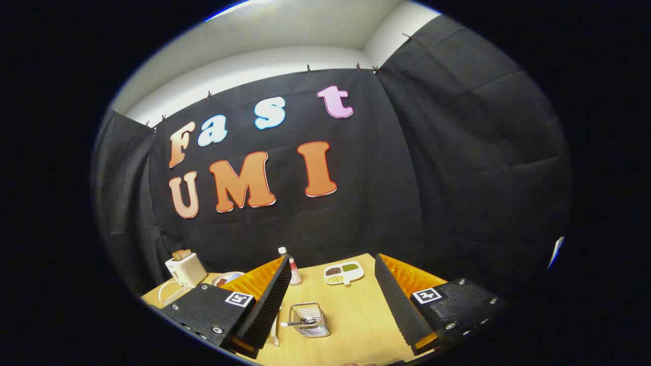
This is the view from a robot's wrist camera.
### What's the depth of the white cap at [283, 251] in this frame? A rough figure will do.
approximately 54 centimetres

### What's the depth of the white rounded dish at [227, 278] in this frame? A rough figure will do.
approximately 56 centimetres

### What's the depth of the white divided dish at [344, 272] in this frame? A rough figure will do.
approximately 56 centimetres

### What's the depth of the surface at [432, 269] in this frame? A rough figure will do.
approximately 68 centimetres

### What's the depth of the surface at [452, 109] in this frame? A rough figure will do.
approximately 52 centimetres

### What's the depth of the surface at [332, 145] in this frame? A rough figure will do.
approximately 83 centimetres

